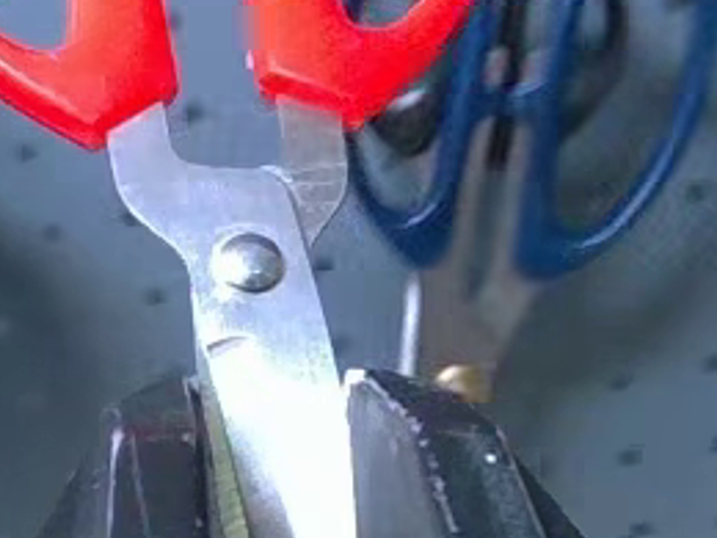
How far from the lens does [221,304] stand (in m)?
0.106

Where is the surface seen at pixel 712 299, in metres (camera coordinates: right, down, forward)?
(0.091, 0.008, 0.301)

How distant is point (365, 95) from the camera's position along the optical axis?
4.70 inches

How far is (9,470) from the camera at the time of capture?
33.1 cm

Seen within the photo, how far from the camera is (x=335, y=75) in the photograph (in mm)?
118

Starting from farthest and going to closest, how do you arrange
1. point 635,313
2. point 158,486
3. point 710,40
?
point 635,313 → point 710,40 → point 158,486

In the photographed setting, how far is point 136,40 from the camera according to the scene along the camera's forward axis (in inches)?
4.59

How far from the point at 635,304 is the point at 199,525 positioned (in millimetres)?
243

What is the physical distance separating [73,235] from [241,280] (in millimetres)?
207

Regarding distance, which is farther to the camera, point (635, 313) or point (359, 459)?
point (635, 313)

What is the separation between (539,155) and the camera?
0.829 ft

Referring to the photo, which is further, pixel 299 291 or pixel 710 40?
pixel 710 40

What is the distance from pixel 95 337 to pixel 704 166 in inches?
6.71

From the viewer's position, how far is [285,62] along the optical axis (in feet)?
0.385

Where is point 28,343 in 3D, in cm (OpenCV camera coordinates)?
(-9.8, 2.2, 31.5)

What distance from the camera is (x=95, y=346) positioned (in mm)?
314

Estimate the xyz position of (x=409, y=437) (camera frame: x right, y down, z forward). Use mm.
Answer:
(4, 13, 85)

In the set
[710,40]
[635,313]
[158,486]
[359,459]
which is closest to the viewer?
[158,486]

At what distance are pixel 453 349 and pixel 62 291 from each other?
116 millimetres

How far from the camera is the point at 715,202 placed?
0.958 ft

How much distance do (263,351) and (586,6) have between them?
0.583 feet

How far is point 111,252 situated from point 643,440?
0.517 feet
